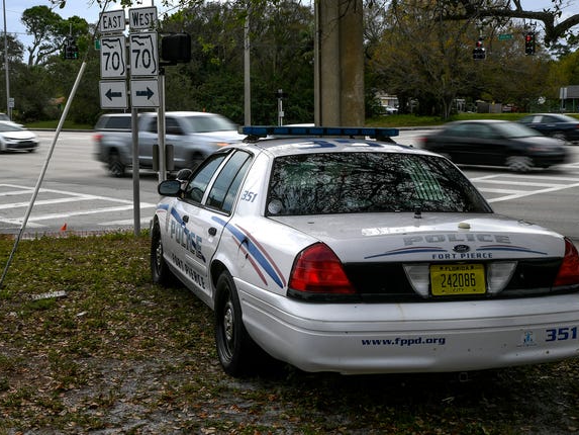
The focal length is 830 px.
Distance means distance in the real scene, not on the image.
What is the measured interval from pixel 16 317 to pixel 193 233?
1.81 metres

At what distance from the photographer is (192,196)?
6.73 m

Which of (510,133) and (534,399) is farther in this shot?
(510,133)

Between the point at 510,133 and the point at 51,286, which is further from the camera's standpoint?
the point at 510,133

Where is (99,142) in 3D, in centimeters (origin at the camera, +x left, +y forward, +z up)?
(546, 2377, 217)

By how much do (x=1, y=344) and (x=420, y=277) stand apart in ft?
11.1

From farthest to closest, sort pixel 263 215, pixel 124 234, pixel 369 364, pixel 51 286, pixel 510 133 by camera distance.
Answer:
1. pixel 510 133
2. pixel 124 234
3. pixel 51 286
4. pixel 263 215
5. pixel 369 364

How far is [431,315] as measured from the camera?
13.9 ft

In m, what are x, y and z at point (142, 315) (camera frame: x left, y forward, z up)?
(1.23, 6.92, -0.82)

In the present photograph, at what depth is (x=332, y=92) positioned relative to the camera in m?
9.22

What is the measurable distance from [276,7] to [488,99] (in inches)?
2758

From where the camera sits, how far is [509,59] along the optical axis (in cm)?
6363

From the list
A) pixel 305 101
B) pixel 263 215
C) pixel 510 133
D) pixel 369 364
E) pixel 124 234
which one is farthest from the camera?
pixel 305 101

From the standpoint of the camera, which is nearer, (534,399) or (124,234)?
(534,399)

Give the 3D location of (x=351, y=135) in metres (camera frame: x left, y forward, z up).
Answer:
(-0.46, 6.17, 0.61)

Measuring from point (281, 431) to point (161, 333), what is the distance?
2.23 m

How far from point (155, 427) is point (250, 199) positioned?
1.57 metres

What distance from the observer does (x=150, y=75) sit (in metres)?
10.3

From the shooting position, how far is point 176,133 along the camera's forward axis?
21.3 meters

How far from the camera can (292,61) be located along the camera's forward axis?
64.0m

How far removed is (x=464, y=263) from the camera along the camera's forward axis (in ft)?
14.3

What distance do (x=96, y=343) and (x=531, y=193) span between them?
47.1ft

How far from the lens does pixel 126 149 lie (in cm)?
2276
